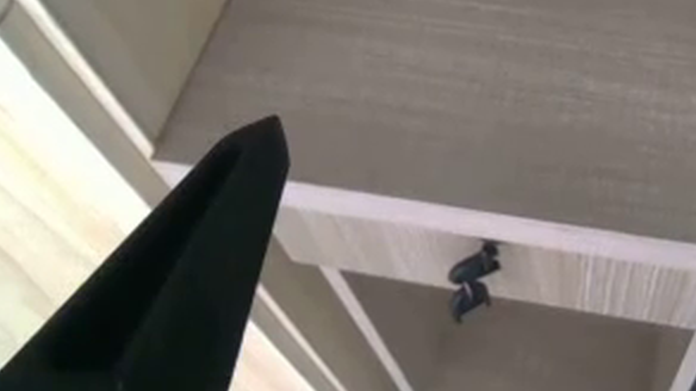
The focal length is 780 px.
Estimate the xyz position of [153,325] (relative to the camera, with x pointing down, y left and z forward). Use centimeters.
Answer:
(1.4, 2.0, 9.2)

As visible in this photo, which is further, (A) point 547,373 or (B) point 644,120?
(A) point 547,373

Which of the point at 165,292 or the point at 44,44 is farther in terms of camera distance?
the point at 44,44

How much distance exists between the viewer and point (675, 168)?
0.349m

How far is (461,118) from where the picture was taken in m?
0.387

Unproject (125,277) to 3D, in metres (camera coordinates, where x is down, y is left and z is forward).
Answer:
(0.009, 0.025, 0.097)

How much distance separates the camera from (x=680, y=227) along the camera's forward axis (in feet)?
1.102

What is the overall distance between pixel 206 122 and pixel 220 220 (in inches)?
12.50

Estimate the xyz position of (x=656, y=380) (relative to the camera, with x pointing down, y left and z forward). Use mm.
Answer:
(191, -316, 764)

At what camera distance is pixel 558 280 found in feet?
1.395

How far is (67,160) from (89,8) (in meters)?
0.085

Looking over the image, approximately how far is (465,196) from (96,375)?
0.291 meters

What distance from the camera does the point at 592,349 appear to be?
86.9 cm

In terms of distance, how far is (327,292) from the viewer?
0.672m

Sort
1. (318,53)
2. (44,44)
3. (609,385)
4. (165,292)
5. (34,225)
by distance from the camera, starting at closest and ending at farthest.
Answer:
(165,292), (44,44), (318,53), (34,225), (609,385)

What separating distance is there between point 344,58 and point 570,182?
14.0 cm

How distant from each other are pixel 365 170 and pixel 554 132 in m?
0.094

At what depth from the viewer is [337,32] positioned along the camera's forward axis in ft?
1.407

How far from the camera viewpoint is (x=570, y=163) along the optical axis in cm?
36.3

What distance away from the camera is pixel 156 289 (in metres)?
0.098

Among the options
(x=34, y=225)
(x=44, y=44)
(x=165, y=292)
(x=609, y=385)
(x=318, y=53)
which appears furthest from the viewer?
(x=609, y=385)

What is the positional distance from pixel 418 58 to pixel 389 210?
0.085 meters

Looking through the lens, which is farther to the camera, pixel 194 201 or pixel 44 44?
pixel 44 44
